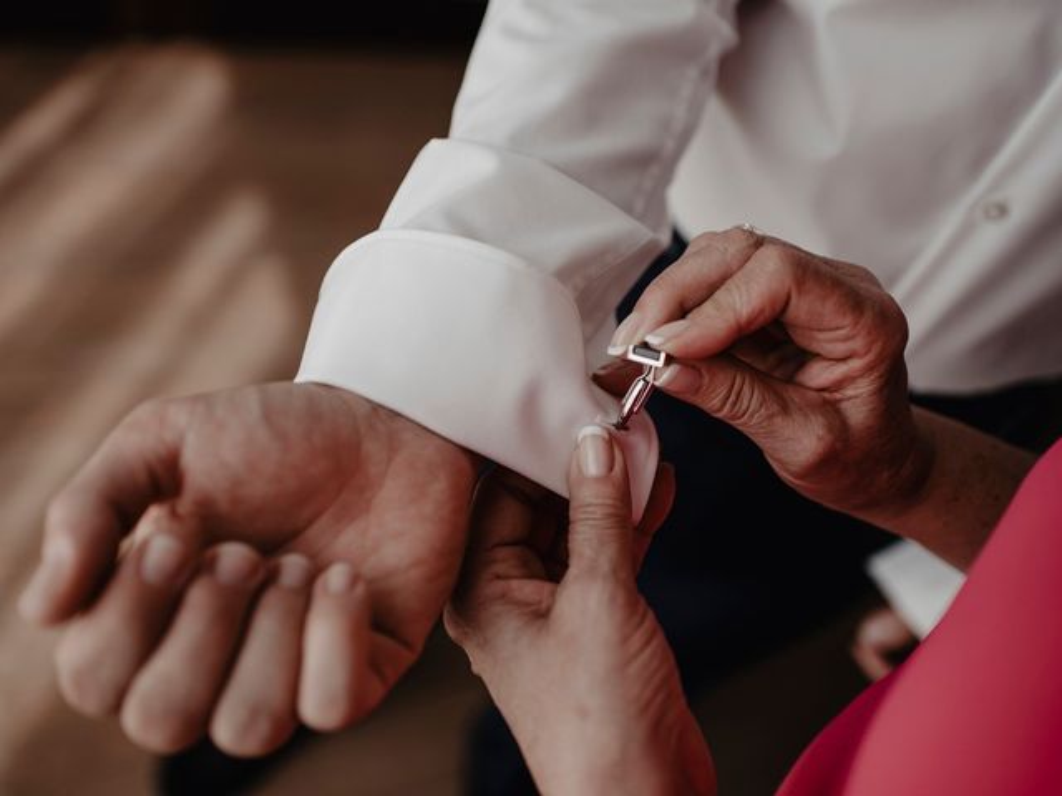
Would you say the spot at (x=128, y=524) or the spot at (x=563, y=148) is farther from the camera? the spot at (x=563, y=148)
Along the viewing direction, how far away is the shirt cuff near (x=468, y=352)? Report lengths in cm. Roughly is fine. 45 centimeters
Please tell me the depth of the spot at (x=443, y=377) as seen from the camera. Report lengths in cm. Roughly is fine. 45 centimeters
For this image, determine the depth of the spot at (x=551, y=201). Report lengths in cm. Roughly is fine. 47 centimeters
